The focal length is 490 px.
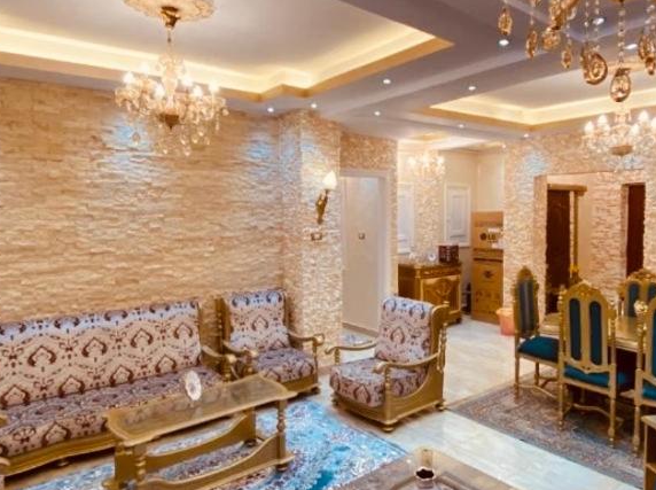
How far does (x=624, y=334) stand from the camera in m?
3.42

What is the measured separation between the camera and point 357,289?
663cm

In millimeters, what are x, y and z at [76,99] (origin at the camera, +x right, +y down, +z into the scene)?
(-1878, -1108, 3828)

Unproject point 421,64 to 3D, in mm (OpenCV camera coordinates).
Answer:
(633, -1202, 3163)

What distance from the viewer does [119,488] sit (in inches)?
109

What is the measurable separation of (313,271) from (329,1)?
8.46 feet

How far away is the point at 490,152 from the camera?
7.39 metres

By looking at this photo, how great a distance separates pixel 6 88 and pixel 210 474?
295cm

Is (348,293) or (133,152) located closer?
(133,152)

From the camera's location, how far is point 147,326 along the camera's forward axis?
3965 millimetres

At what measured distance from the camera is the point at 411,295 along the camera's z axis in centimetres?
636

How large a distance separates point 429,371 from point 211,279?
209cm

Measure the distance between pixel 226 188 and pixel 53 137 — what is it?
137 cm

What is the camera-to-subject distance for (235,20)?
118 inches

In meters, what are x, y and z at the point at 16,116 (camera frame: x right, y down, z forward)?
(-2.18, -0.92, 3.63)

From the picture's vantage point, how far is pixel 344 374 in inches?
150

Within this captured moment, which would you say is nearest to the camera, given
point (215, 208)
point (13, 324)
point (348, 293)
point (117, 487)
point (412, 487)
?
point (412, 487)

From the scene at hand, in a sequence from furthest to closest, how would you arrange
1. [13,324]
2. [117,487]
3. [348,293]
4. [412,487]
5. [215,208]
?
1. [348,293]
2. [215,208]
3. [13,324]
4. [117,487]
5. [412,487]

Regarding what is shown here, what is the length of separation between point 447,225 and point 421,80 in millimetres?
3956

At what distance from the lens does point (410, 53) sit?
10.1 feet

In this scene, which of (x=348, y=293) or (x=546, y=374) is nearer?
(x=546, y=374)

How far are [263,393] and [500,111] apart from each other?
13.0ft

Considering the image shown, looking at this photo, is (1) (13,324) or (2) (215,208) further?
(2) (215,208)
